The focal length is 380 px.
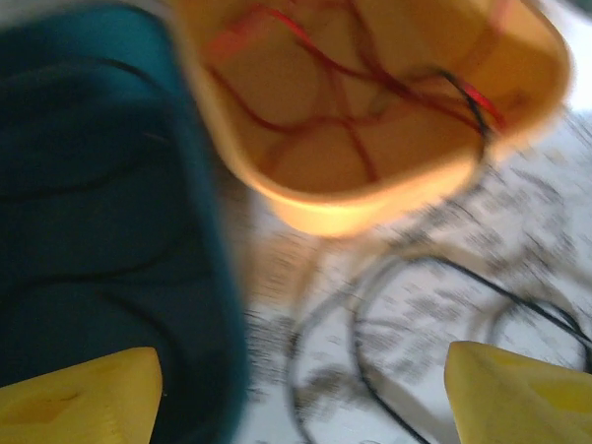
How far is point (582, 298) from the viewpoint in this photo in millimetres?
190

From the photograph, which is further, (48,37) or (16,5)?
(16,5)

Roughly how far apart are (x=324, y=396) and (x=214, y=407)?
5.2 cm

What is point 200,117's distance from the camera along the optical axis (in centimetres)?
17.0

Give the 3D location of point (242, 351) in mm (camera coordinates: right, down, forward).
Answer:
(-18, 44, 130)

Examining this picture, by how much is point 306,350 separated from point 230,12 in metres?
0.245

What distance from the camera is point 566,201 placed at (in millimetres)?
212

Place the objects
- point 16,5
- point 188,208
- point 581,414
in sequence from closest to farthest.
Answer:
point 581,414
point 188,208
point 16,5

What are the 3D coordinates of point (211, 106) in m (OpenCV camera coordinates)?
(-0.038, -0.051, 0.170)

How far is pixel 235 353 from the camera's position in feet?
0.436

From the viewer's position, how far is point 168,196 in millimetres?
224

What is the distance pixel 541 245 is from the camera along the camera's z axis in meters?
0.203

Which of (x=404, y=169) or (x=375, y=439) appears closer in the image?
(x=375, y=439)

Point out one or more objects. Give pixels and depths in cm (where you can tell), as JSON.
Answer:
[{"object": "thin black cable", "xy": [453, 264]}, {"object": "shallow orange plastic tray", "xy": [370, 184]}, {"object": "dark teal plastic tray", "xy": [75, 184], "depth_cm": 23.3}]

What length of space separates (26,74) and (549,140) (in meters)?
0.312

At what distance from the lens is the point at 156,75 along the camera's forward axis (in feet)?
0.760

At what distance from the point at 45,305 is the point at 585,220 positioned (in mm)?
295

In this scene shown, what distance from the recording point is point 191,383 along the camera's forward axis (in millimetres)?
182
